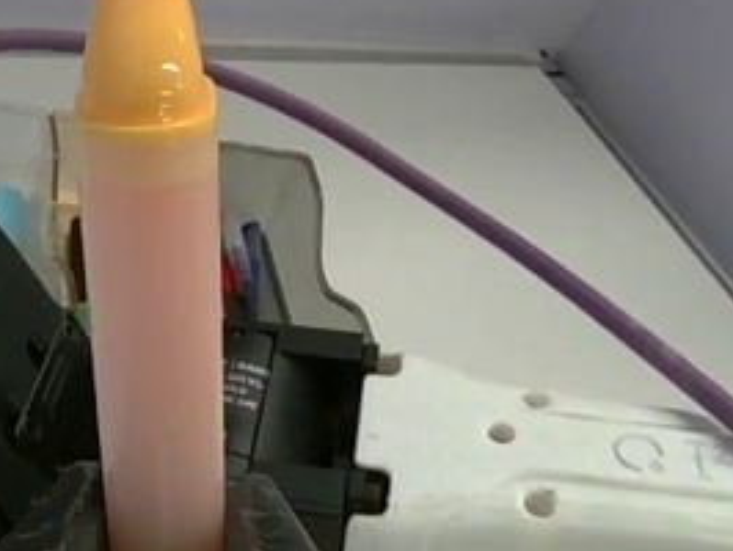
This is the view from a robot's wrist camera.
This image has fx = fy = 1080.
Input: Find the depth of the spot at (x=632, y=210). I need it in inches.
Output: Approx. 36 inches.
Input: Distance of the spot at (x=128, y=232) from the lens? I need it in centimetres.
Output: Approx. 10 centimetres.
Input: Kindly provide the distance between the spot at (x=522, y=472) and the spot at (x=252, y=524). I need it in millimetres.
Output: Approx. 166 millimetres.
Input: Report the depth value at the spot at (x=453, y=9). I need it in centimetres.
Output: Approx. 95 centimetres.
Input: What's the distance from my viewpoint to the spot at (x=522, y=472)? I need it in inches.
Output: Approx. 11 inches.
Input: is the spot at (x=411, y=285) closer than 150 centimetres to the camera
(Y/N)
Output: Y.
